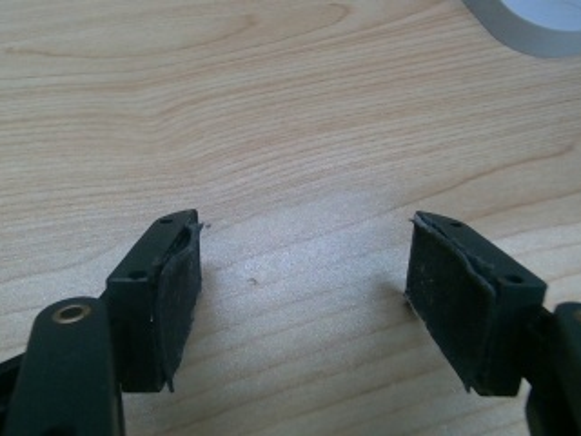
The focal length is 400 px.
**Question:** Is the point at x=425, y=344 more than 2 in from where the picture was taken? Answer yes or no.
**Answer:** Yes.

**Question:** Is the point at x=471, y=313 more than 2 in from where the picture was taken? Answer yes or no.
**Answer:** Yes.

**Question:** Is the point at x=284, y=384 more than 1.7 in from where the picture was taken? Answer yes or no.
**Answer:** Yes.

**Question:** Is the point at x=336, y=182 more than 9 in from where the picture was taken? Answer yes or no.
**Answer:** No.

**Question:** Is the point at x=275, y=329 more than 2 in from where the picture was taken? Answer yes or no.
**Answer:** Yes.

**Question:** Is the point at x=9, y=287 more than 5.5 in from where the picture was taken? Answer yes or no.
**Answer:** No.

